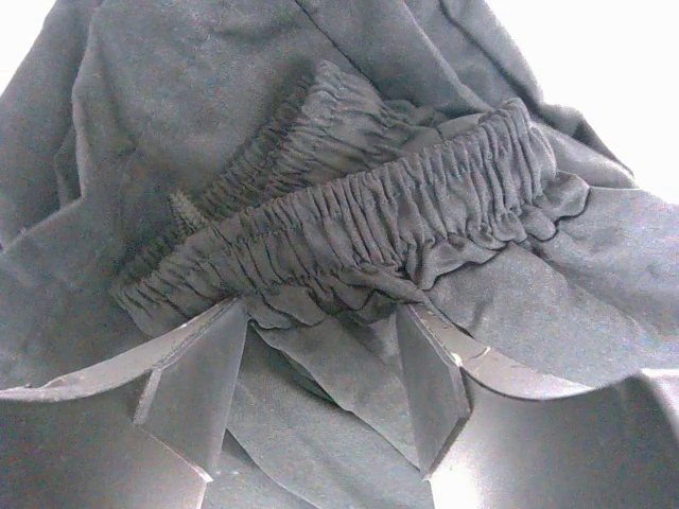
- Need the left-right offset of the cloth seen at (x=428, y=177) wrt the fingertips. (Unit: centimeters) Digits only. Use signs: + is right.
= +3.0
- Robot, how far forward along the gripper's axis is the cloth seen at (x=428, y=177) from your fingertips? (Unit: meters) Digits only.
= 0.009
